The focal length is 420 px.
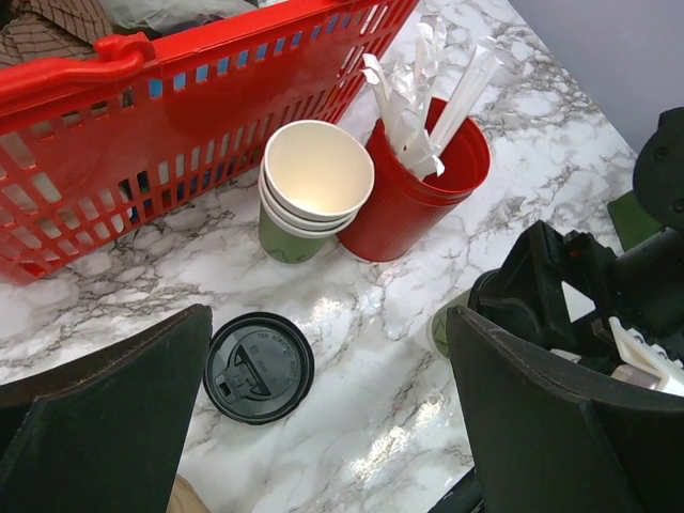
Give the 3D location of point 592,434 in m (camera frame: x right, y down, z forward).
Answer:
(0.037, 0.026, 0.062)

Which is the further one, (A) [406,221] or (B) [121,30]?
(A) [406,221]

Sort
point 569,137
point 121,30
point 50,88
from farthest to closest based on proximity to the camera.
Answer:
point 569,137 > point 121,30 > point 50,88

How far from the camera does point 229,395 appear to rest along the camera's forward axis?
13.66 inches

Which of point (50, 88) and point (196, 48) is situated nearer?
point (50, 88)

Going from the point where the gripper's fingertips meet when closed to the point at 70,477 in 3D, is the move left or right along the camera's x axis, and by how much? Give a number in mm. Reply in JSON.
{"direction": "left", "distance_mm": 43}

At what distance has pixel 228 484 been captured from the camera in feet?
1.15

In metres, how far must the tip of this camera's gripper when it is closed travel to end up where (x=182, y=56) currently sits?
0.16

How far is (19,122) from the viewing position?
188 millimetres

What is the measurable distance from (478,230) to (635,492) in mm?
507

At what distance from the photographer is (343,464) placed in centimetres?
38.4

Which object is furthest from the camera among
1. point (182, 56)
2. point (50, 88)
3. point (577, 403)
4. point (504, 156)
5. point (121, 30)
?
point (504, 156)

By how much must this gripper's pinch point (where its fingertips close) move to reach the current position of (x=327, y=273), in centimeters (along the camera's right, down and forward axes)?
(-1.2, -0.6, 30.3)

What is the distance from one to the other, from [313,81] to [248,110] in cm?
6.9

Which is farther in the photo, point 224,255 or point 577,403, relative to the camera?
point 224,255

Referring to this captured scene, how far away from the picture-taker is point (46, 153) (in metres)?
0.23

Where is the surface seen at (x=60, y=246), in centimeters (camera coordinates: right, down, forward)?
(-22.9, -1.2, 33.3)

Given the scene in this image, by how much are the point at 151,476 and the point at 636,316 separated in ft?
0.86

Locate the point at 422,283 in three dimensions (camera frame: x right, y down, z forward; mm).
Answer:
(90, 26, 485)

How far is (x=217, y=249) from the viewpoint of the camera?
42.5 cm

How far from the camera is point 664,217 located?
0.18 meters

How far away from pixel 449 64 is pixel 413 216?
0.40m

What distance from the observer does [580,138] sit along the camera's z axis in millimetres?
686

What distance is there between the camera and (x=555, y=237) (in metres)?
0.29

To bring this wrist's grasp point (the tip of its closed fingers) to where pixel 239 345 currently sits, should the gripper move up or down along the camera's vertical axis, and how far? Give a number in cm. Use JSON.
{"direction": "down", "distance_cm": 5.4}

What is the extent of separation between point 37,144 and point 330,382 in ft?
0.99

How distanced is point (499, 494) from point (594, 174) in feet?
2.28
